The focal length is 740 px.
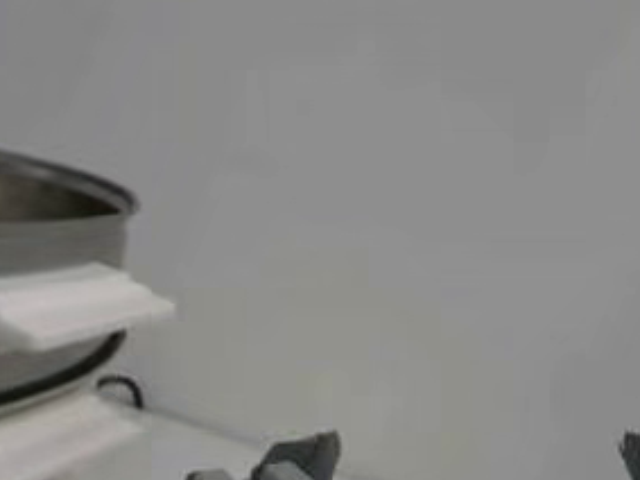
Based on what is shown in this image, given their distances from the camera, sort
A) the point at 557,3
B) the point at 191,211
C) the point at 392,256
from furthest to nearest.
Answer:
the point at 191,211 > the point at 392,256 > the point at 557,3

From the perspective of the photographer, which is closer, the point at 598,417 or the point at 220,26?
the point at 598,417

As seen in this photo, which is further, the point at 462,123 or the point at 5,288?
the point at 462,123

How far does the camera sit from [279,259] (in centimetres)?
62.8

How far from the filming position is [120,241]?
376 millimetres

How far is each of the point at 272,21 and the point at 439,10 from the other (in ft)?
0.46

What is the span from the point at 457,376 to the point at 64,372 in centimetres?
32.0

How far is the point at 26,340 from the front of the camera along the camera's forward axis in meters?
0.28

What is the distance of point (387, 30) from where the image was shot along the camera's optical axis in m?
0.58

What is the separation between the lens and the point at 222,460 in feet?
2.01

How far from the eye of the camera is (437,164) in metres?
0.57

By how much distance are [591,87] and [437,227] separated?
155 mm

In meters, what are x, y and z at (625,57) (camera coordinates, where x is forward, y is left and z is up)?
(0.505, -0.218, 0.130)

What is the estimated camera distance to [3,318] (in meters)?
0.28

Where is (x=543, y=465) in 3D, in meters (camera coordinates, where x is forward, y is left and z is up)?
(0.554, -0.176, -0.177)

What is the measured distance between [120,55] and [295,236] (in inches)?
8.63

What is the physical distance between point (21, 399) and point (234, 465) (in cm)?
31.0

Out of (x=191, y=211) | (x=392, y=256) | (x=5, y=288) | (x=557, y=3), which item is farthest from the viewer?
(x=191, y=211)

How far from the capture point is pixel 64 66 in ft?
2.29

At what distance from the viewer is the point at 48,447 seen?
0.32 meters

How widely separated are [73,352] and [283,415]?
1.015 feet

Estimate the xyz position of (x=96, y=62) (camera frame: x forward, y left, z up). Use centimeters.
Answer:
(68.6, 18.7, 15.1)
